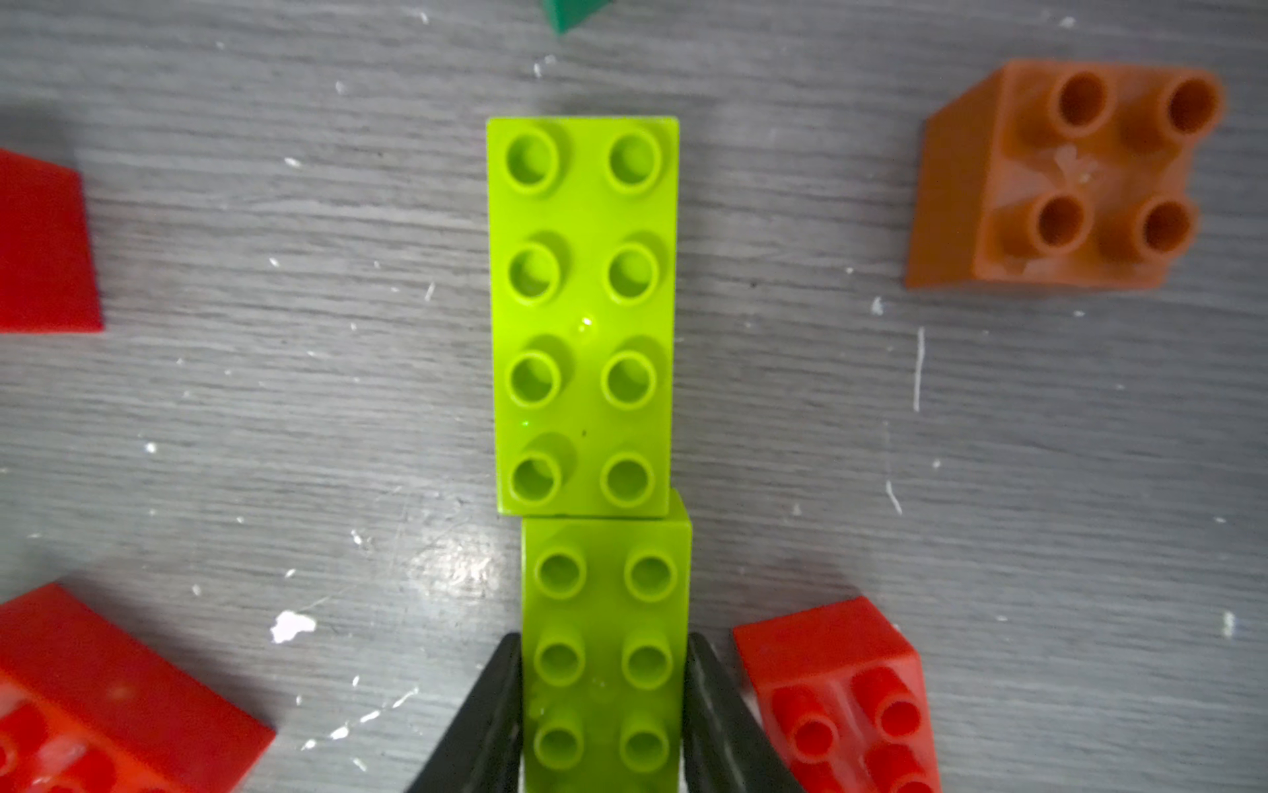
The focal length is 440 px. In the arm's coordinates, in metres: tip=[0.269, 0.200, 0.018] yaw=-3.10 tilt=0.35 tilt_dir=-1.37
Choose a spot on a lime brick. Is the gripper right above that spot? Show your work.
Lime brick: pixel (603, 618)
Where the gripper would land: (613, 653)
Gap right in the image ≈ -0.001 m
Gap up in the image ≈ 0.017 m
Image right, in the arm's axes = (cos(yaw), sin(yaw)) = (cos(-3.10), sin(-3.10)) = (-0.999, -0.042)
Image up, in the arm's axes = (-sin(yaw), cos(yaw)) = (0.042, -0.999)
Move = gap right × image right + gap up × image up = -0.001 × (-0.999, -0.042) + 0.017 × (0.042, -0.999) = (0.002, -0.017) m
Target = tip + move = (0.269, 0.200) + (0.002, -0.017) = (0.271, 0.183) m
Length of the move = √(0.002² + (-0.017)²) = 0.017 m
Lined up (within 0.02 m)? 0.017 < 0.02, so yes
